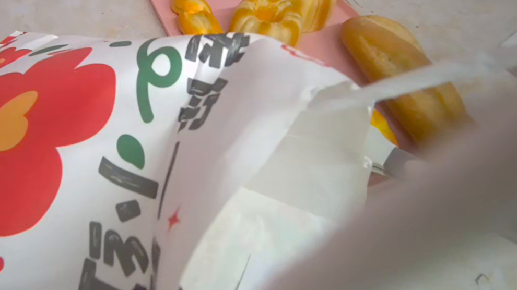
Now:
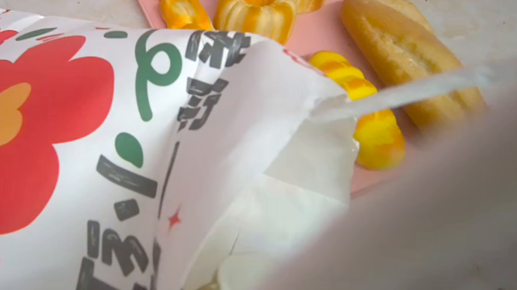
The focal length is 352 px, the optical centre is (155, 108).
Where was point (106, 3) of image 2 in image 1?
[127, 15]
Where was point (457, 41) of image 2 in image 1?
[444, 63]
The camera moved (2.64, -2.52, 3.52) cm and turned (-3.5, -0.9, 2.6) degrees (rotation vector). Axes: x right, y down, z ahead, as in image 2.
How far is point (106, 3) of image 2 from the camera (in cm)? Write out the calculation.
In image 1: (127, 15)
Lens distortion: small, but non-square pixels can throw off triangulation
Depth by eye: about 45.5 cm
